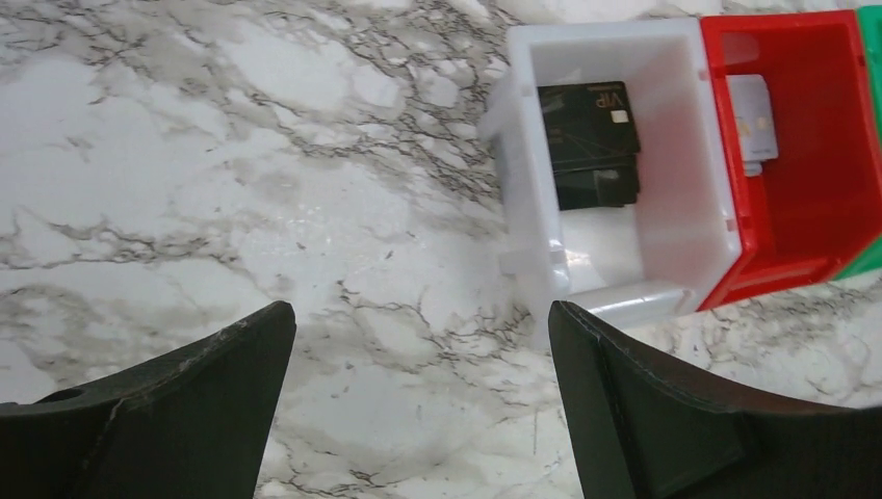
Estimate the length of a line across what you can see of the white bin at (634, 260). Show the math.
Physical span ≈ 13.1 cm
Edges: (502, 192), (722, 152)
Apparent span = √((722 − 502)² + (192 − 152)²) = 224 px
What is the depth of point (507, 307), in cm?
30.9
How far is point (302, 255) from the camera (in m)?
0.28
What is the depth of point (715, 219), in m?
0.26
